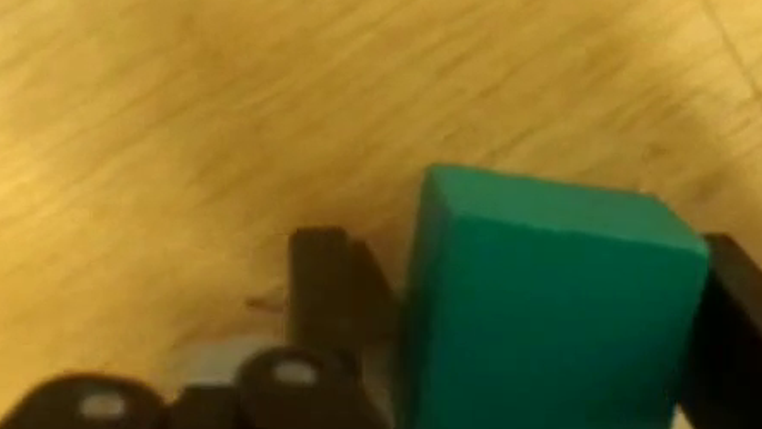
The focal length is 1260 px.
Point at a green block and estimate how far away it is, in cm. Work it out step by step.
Location: (562, 270)
Edge pixels: (407, 314), (684, 356)
Span in the image = sqrt((684 - 407)^2 + (356 - 314)^2) = 280 px
True span ≈ 3.3 cm
Distance = focal length * true span / span in the image = 1260 * 3.3 / 280 = 14.8 cm
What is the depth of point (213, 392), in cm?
13.1
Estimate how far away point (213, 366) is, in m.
0.170
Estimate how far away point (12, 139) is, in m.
0.168
